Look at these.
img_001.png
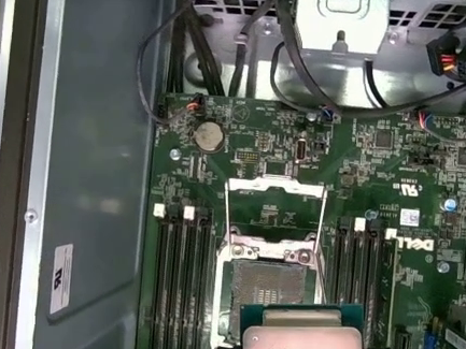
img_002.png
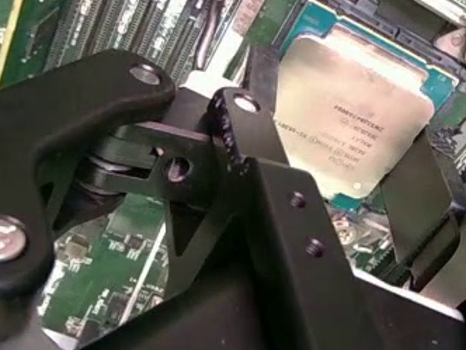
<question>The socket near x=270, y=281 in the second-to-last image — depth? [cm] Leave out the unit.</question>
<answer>29.3</answer>
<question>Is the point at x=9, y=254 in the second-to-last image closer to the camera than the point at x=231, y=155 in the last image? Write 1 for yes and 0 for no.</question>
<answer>0</answer>
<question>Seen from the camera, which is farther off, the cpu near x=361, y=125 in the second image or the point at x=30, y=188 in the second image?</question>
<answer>cpu near x=361, y=125 in the second image</answer>
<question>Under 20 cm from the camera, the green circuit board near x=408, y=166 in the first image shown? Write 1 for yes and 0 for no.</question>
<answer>0</answer>
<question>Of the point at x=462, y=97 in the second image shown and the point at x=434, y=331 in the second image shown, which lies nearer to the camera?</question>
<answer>point at x=434, y=331 in the second image shown</answer>
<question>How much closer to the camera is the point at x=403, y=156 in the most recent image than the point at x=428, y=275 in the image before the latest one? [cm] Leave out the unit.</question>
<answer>13.4</answer>
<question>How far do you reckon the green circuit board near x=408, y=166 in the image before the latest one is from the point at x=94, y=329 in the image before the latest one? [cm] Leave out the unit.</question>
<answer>22.6</answer>
